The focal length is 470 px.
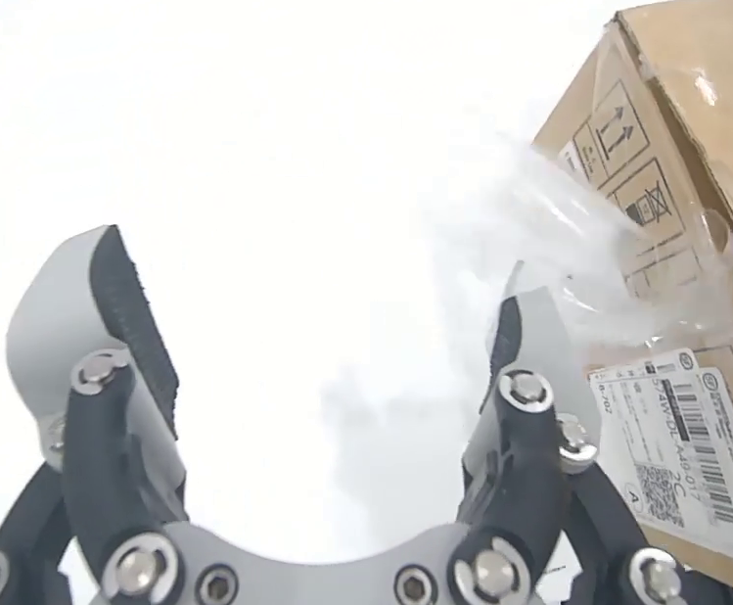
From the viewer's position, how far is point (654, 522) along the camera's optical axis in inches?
10.12

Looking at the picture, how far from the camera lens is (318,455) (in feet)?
0.96

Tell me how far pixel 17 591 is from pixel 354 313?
258 millimetres

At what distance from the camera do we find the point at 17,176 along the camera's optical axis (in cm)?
33.1

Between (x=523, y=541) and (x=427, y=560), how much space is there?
0.01m

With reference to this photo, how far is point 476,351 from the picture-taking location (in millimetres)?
313

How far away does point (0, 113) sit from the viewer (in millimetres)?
343

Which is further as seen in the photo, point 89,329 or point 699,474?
point 699,474

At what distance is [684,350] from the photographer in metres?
0.20

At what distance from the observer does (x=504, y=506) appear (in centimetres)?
7.4

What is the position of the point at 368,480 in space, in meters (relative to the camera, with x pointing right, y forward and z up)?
(0.001, 0.293, -0.107)

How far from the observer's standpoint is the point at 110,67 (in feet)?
1.16

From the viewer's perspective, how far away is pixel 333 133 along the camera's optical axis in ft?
1.14

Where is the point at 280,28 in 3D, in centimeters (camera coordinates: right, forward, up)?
(-7.1, 36.7, 22.9)

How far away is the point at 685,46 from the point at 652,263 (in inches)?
3.50

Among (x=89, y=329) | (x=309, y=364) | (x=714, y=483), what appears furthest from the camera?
(x=309, y=364)

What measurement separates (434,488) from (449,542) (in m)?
0.24

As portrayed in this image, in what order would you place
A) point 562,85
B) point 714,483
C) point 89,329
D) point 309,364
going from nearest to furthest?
point 89,329 < point 714,483 < point 309,364 < point 562,85

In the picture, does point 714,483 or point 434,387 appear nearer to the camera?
point 714,483

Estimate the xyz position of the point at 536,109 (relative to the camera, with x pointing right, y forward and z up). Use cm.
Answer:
(13.1, 35.9, 14.8)

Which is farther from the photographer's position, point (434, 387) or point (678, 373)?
point (434, 387)

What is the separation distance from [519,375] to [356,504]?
0.729ft

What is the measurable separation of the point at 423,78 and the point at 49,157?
0.996 ft
